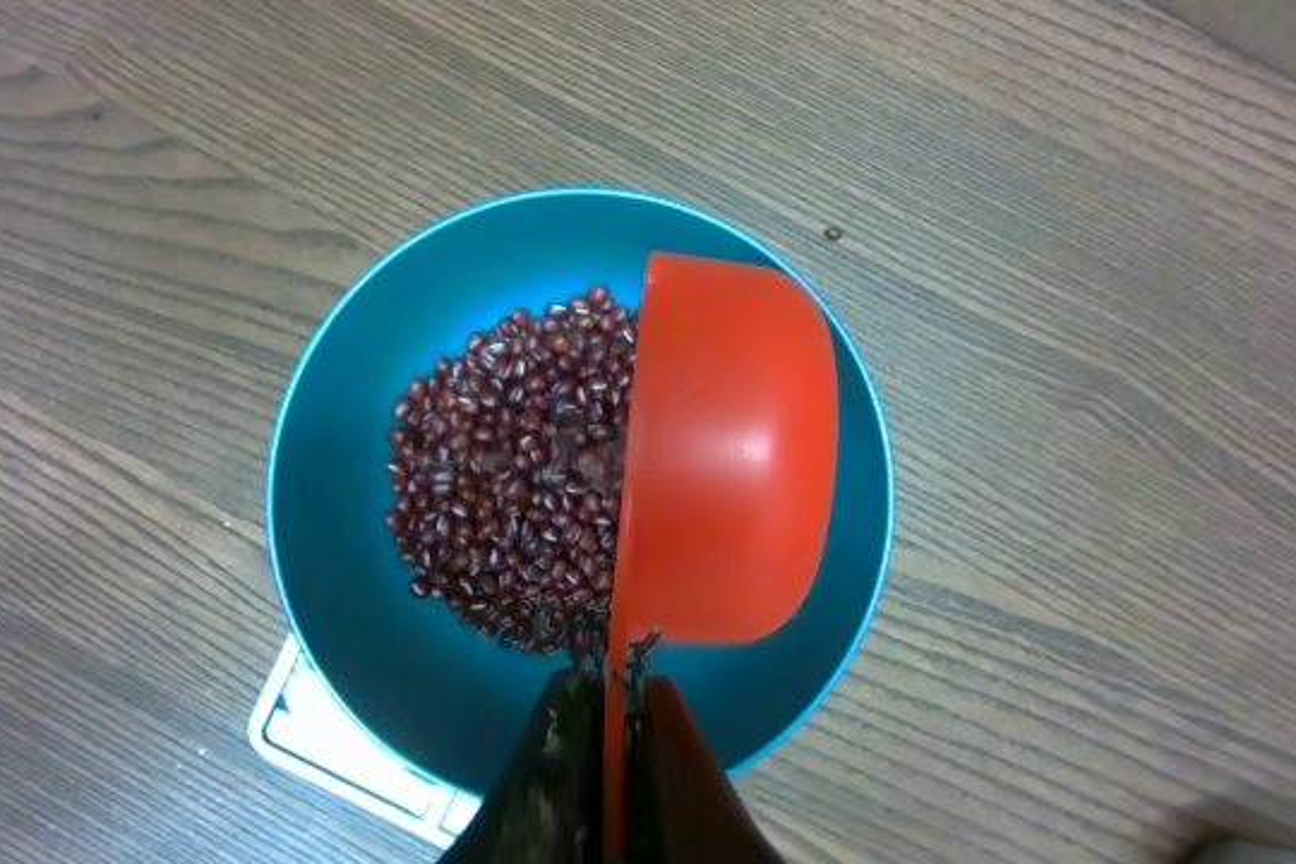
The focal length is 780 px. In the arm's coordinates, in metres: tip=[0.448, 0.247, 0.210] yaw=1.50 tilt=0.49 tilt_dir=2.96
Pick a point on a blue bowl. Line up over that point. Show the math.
Blue bowl: pixel (438, 692)
Going straight down, the gripper lands at: (605, 565)
Error right in the image ≈ -0.050 m
Error up in the image ≈ -0.037 m
Image right, in the arm's axes = (cos(yaw), sin(yaw)) = (cos(1.50), sin(1.50)) = (0.071, 0.997)
Image up, in the arm's axes = (-sin(yaw), cos(yaw)) = (-0.997, 0.071)
Move = error right × image right + error up × image up = -0.050 × (0.071, 0.997) + (-0.037) × (-0.997, 0.071) = (0.033, -0.052) m
Goal = tip + move = (0.448, 0.247) + (0.033, -0.052) = (0.481, 0.195) m
Distance to move = √(0.033² + (-0.052)²) = 0.062 m
Already lined up (within 0.02 m)? 0.062 ≥ 0.02, so no
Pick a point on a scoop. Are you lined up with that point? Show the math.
Scoop: pixel (730, 406)
Going straight down, the gripper lands at: (605, 565)
Error right in the image ≈ 0.013 m
Error up in the image ≈ 0.038 m
Image right, in the arm's axes = (cos(yaw), sin(yaw)) = (cos(1.50), sin(1.50)) = (0.071, 0.997)
Image up, in the arm's axes = (-sin(yaw), cos(yaw)) = (-0.997, 0.071)
Move = error right × image right + error up × image up = 0.013 × (0.071, 0.997) + 0.038 × (-0.997, 0.071) = (-0.037, 0.016) m
Goal = tip + move = (0.448, 0.247) + (-0.037, 0.016) = (0.411, 0.263) m
Distance to move = √((-0.037)² + 0.016²) = 0.040 m
Lined up (within 0.02 m)? 0.040 ≥ 0.02, so no
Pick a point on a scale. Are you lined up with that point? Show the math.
Scale: pixel (310, 740)
Going straight down, the gripper lands at: (605, 565)
Error right in the image ≈ -0.105 m
Error up in the image ≈ -0.069 m
Image right, in the arm's axes = (cos(yaw), sin(yaw)) = (cos(1.50), sin(1.50)) = (0.071, 0.997)
Image up, in the arm's axes = (-sin(yaw), cos(yaw)) = (-0.997, 0.071)
Move = error right × image right + error up × image up = -0.105 × (0.071, 0.997) + (-0.069) × (-0.997, 0.071) = (0.061, -0.110) m
Goal = tip + move = (0.448, 0.247) + (0.061, -0.110) = (0.509, 0.137) m
Distance to move = √(0.061² + (-0.110)²) = 0.126 m
Lined up (within 0.02 m)? 0.126 ≥ 0.02, so no
